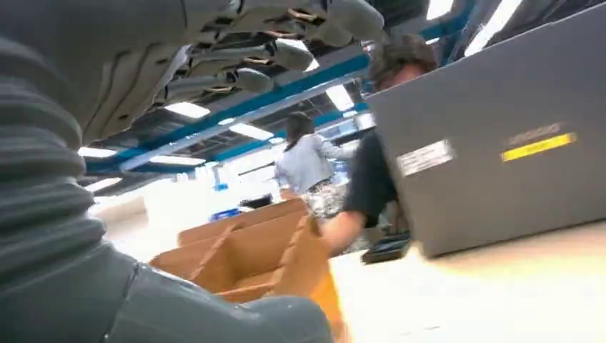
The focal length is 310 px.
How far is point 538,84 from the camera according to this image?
0.363 meters

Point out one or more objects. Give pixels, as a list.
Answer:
- box (244, 250)
